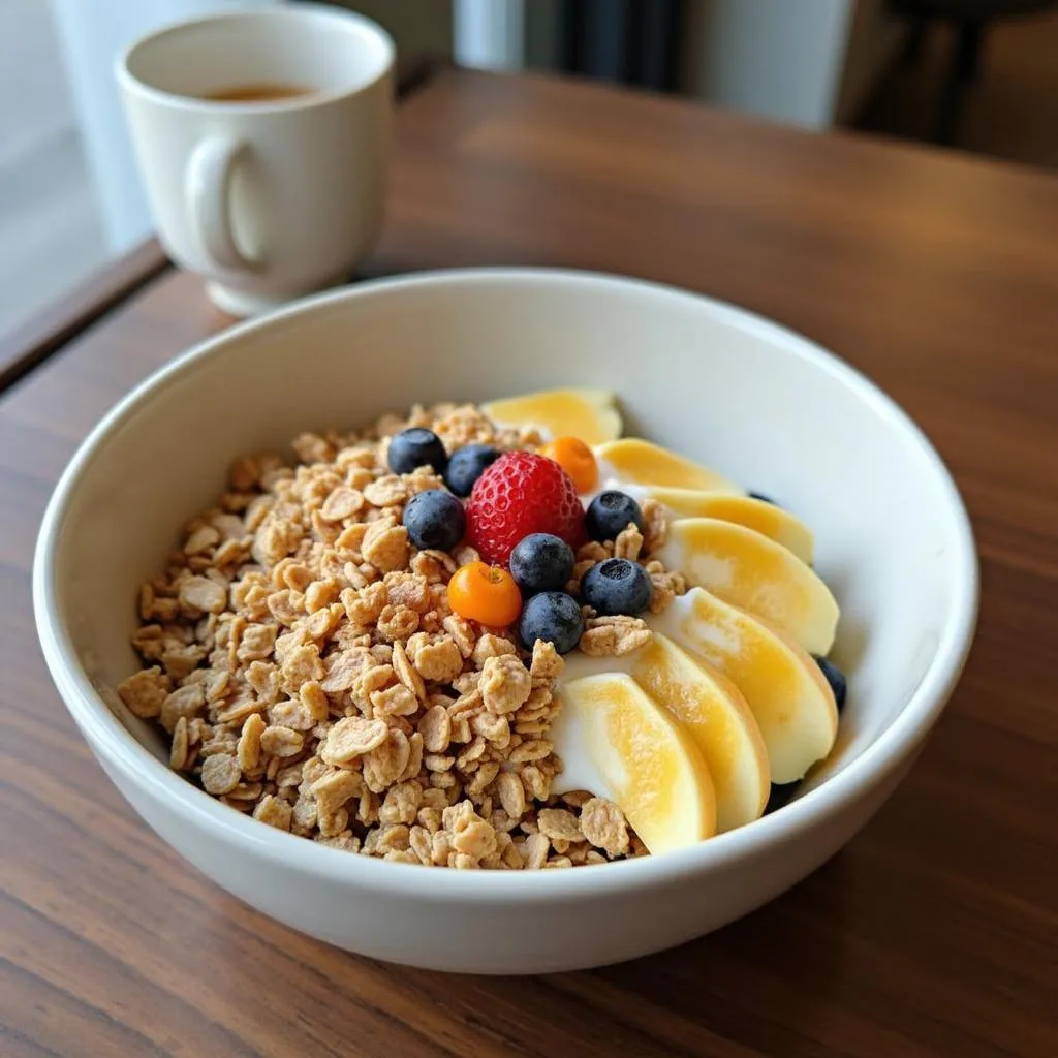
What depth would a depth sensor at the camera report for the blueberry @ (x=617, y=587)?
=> 12.9 in
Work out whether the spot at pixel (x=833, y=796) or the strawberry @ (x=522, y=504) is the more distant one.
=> the strawberry @ (x=522, y=504)
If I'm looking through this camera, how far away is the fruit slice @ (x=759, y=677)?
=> 13.0 in
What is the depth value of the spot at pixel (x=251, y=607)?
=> 13.3 in
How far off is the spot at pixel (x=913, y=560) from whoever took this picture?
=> 13.2 in
